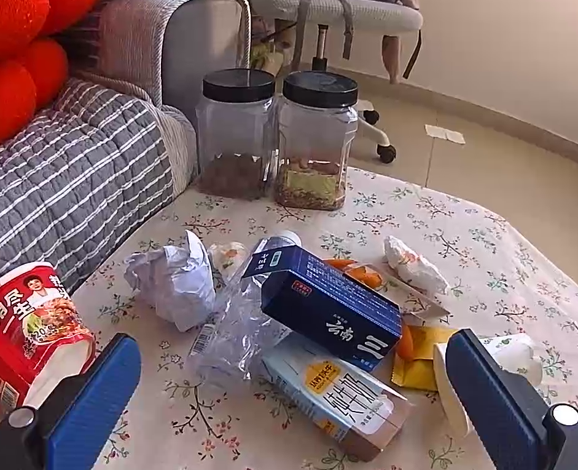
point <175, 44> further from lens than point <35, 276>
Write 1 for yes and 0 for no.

1

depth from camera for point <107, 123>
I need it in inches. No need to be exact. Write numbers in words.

Fifteen inches

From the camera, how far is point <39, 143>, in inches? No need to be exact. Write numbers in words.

Thirteen inches

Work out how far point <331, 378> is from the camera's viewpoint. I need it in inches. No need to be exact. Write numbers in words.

Eleven inches

